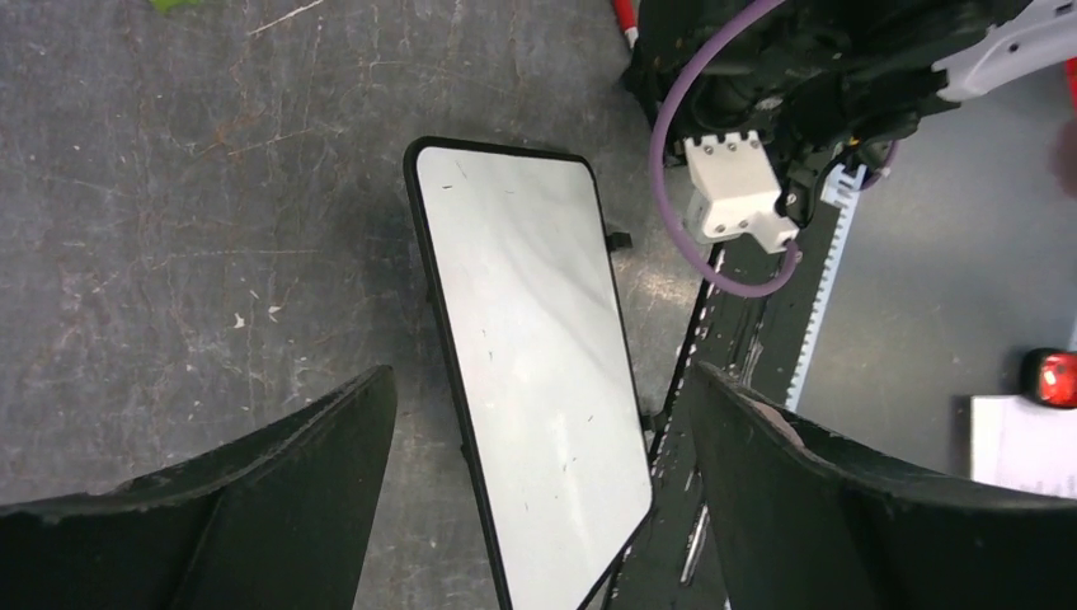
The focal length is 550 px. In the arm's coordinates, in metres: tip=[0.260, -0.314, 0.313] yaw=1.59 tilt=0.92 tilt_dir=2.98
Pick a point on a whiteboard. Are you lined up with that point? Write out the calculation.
Whiteboard: at (503, 202)
Where the gripper would land if lowered vertically: (476, 346)
Gap right in the image ≈ 0.020 m
Gap up in the image ≈ 0.085 m
Image right, in the arm's axes = (cos(yaw), sin(yaw)) = (cos(1.59), sin(1.59)) = (-0.019, 1.000)
Image up, in the arm's axes = (-sin(yaw), cos(yaw)) = (-1.000, -0.019)
Move = gap right × image right + gap up × image up = 0.020 × (-0.019, 1.000) + 0.085 × (-1.000, -0.019) = (-0.085, 0.018) m
Target = tip + move = (0.260, -0.314) + (-0.085, 0.018) = (0.175, -0.296) m
Distance to move = √((-0.085)² + 0.018²) = 0.087 m
Lined up (within 0.02 m)? 0.087 ≥ 0.02, so no
